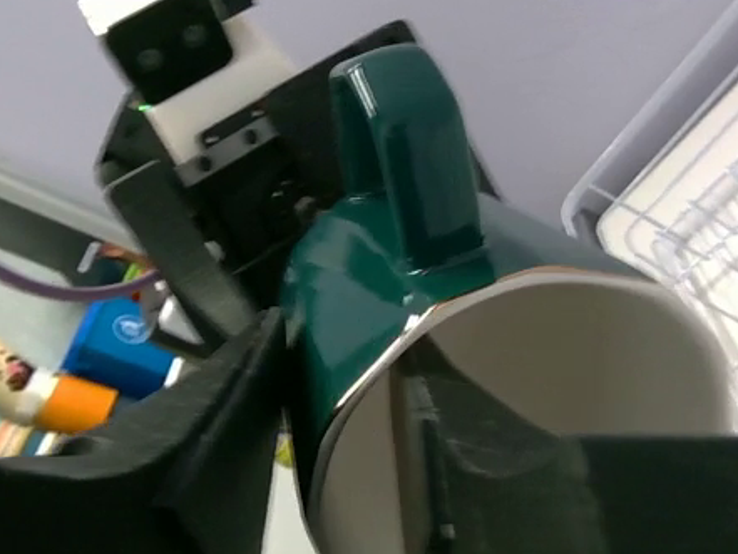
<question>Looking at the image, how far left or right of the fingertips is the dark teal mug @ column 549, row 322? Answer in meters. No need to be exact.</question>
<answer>0.05 meters to the right</answer>
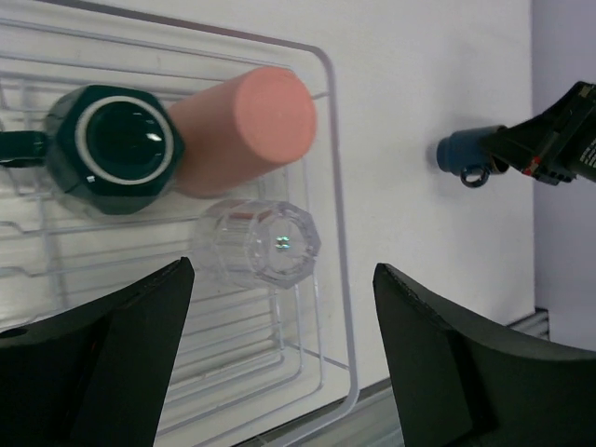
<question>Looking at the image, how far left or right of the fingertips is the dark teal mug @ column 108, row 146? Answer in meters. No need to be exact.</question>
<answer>0.09 meters to the left</answer>
